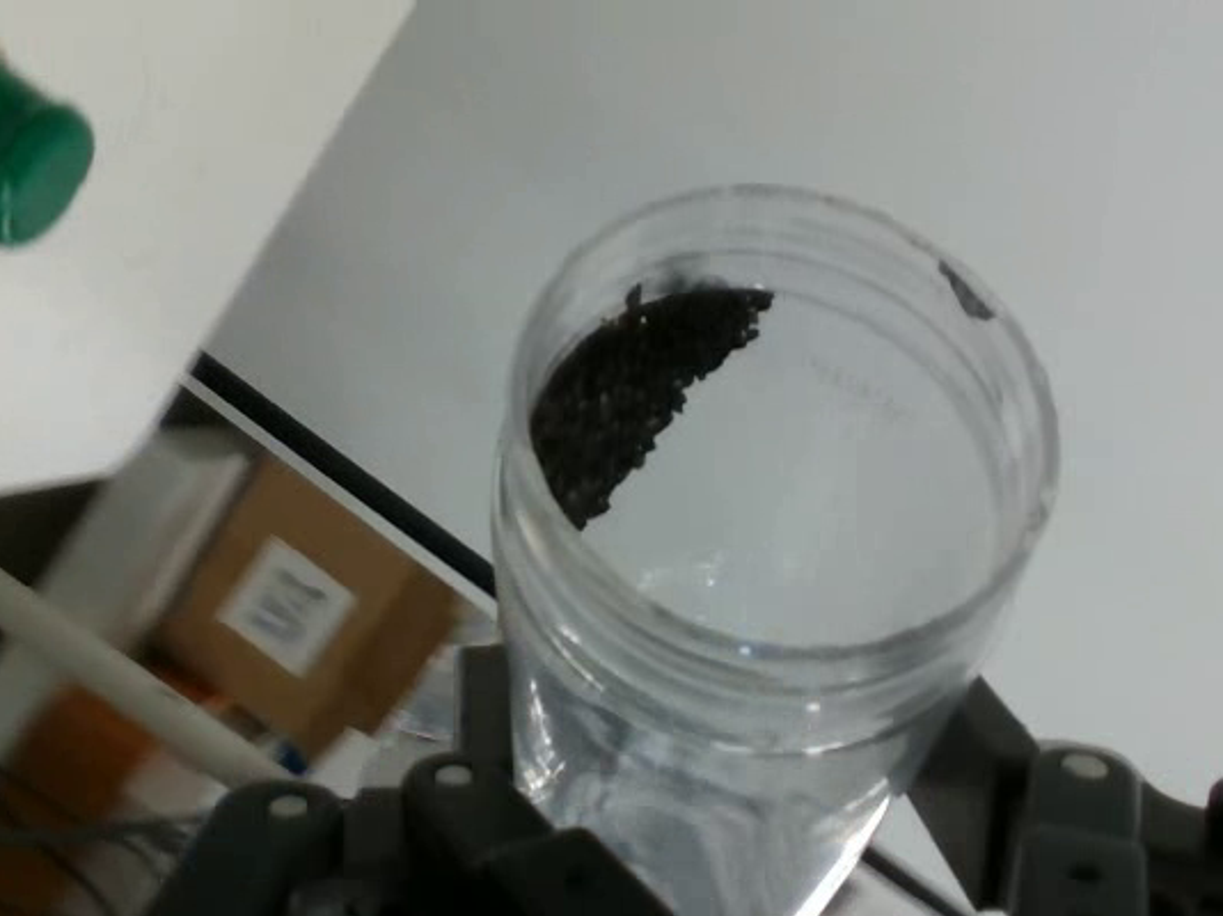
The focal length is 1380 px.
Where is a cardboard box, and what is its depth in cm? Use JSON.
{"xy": [310, 619], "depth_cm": 131.2}
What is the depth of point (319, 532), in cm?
129.5
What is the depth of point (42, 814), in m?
1.213
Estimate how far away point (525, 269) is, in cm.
102.4
